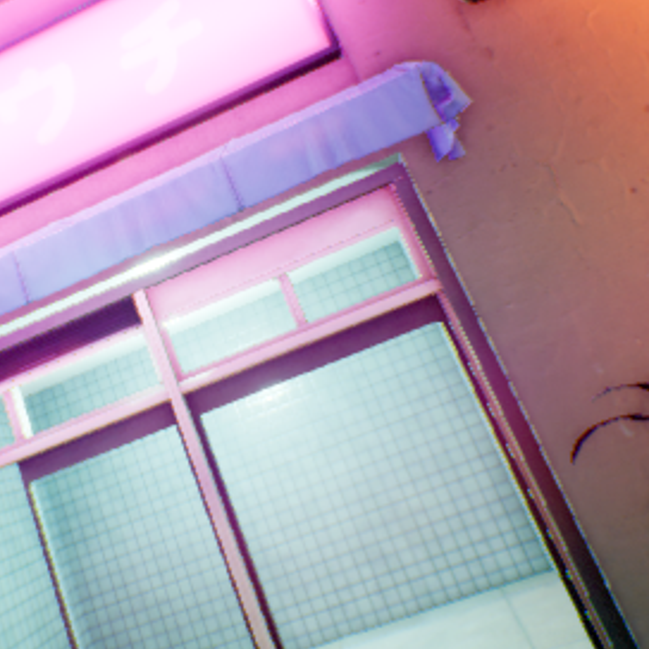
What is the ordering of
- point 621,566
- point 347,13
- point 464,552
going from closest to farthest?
point 621,566, point 347,13, point 464,552

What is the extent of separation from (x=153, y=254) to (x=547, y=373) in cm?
251

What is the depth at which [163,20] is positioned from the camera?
4.90m

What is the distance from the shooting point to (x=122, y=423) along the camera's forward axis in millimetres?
5104

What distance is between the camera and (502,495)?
7.72 m

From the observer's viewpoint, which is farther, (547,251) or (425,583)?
(425,583)

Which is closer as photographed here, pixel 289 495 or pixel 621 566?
pixel 621 566

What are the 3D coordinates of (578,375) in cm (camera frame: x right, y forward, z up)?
(139, 472, -26)

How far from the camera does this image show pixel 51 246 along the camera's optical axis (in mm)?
4149

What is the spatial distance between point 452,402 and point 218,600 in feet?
9.90

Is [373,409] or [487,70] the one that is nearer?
[487,70]

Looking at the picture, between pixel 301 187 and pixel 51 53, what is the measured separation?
6.61 feet

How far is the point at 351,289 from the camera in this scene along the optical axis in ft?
26.1

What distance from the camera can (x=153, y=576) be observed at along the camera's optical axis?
26.0 ft

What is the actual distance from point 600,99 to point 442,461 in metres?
4.00

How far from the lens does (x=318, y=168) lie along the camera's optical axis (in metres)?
4.04

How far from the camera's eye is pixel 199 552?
7903 mm

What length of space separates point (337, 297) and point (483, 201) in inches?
129

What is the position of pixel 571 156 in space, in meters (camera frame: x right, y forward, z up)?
(1.43, 4.81, 1.03)

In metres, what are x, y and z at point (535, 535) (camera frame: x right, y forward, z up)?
(1.83, 7.67, -1.86)

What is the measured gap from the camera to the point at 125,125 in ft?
16.0

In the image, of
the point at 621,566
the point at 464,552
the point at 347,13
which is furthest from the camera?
the point at 464,552

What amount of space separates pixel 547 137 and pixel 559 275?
2.77 ft
